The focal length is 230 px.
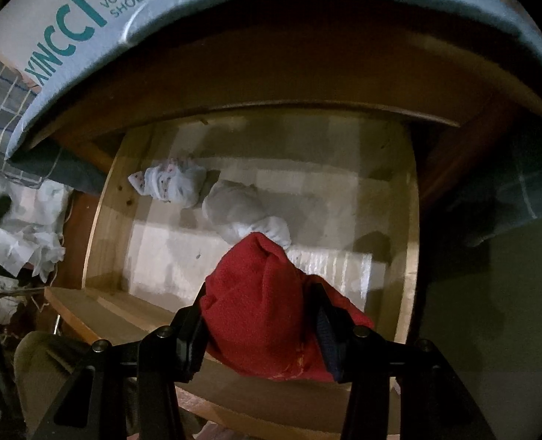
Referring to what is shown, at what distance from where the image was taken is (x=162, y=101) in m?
0.13

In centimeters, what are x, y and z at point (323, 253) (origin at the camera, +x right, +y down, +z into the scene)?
(5.3, 3.4, 22.8)

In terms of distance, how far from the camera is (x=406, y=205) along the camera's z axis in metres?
0.17

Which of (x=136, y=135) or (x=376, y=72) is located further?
(x=136, y=135)

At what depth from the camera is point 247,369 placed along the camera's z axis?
79 mm

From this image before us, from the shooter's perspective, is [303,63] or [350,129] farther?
[350,129]

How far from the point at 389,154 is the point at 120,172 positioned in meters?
0.35

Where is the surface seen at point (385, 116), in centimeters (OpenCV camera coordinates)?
(14.2, -12.9, 23.7)

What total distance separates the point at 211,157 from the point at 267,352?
26.9 centimetres

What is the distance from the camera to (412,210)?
0.15 meters

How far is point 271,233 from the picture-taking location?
0.20 metres

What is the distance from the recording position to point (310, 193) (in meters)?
0.25

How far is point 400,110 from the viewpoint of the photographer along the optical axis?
0.10m

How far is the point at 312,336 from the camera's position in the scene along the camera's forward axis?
89 mm

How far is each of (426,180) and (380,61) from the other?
13.0 cm

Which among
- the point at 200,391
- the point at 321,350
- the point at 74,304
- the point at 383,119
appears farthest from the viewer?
the point at 383,119

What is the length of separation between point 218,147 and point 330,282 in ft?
0.73

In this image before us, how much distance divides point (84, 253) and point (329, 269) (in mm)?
913

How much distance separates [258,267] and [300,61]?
0.314ft

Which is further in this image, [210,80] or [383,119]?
[383,119]

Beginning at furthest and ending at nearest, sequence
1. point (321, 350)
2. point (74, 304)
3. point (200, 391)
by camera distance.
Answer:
point (74, 304) → point (200, 391) → point (321, 350)

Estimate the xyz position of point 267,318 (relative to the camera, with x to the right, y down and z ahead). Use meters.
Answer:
(-0.001, 0.036, 0.079)

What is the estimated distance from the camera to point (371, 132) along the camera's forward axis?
25.2 cm
